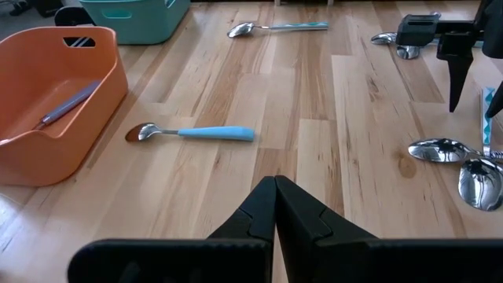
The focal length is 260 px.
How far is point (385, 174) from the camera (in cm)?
25.0
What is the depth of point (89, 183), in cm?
26.5
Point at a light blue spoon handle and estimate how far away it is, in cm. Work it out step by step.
Location: (228, 133)
Edges: (179, 129), (254, 134)
Apparent span = sqrt((254 - 179)**2 + (134 - 129)**2) = 75 px
Actual span ~ 8.7 cm
Distance = focal length * actual span / apparent span = 260 * 8.7 / 75 = 30.2 cm
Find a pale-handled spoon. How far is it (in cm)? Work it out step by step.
Location: (145, 130)
Edges: (128, 132), (254, 132)
Apparent span = 254 - 128 = 126 px
Actual span ~ 15.5 cm
Distance = focal length * actual span / apparent span = 260 * 15.5 / 126 = 32.0 cm
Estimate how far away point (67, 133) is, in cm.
24.7
